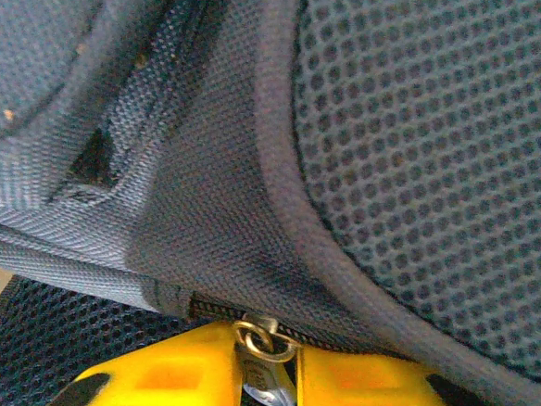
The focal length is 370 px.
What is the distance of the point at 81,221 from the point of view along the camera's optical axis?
0.209ft

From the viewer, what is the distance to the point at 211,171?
0.06 metres

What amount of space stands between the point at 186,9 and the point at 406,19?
0.118 ft

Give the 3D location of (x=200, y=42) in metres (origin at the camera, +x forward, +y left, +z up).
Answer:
(0.065, 0.013, 0.029)

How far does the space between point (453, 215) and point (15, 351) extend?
11.2 centimetres

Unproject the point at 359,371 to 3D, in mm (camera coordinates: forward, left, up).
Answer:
(68, -17, -31)

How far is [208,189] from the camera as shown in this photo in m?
0.06

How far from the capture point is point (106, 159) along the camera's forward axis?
6.1cm

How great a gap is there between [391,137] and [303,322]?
35 mm

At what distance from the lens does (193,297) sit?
0.235ft

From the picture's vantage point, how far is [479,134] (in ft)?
0.17

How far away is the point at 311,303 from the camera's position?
0.06 meters

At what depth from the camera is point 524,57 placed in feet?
0.18

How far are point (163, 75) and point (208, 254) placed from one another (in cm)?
3.1

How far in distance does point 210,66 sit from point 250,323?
48mm

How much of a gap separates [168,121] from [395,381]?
0.194 feet

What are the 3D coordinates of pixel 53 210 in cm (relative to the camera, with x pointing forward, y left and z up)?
(6.3, 3.8, -0.1)

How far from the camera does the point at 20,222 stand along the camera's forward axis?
0.06m
